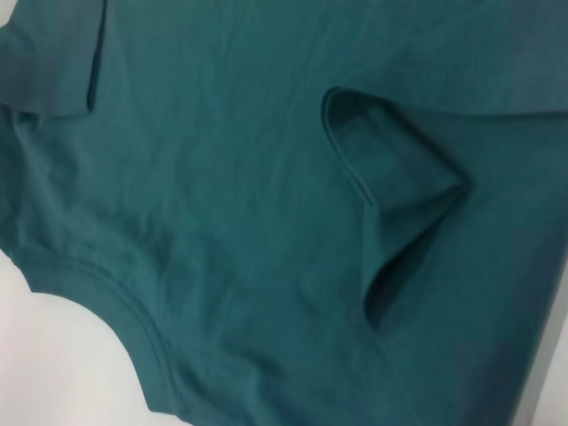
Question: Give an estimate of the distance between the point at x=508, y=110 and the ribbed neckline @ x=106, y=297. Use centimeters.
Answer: Roughly 26.7 cm in a straight line.

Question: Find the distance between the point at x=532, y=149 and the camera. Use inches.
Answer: Close to 8.0 in.

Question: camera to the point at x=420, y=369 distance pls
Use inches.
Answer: The depth is 8.5 in.

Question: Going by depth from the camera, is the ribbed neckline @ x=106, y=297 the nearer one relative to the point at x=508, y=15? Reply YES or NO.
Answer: NO

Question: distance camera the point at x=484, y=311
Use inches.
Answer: About 8.0 in from the camera.

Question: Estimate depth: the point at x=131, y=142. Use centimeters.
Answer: Around 35.7 cm.

